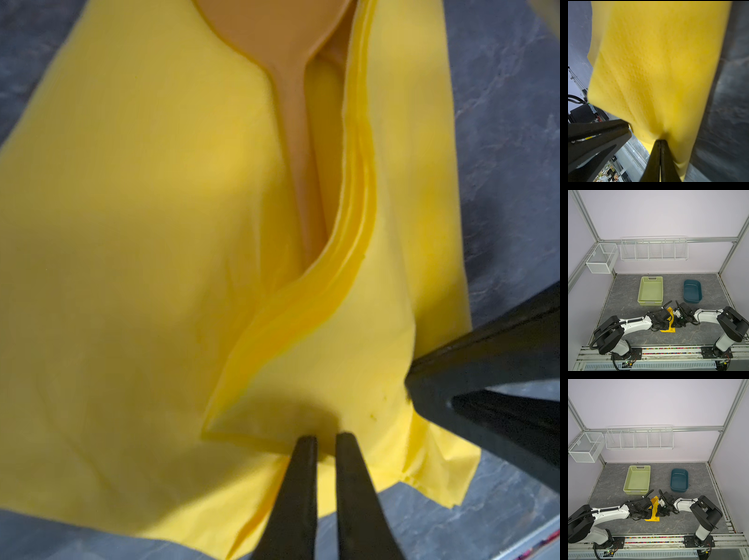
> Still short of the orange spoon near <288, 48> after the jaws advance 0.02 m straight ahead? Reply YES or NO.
YES
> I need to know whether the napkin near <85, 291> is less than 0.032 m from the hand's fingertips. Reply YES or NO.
NO
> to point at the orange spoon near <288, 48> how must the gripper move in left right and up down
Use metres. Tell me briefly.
About 0.007 m left and 0.100 m up.
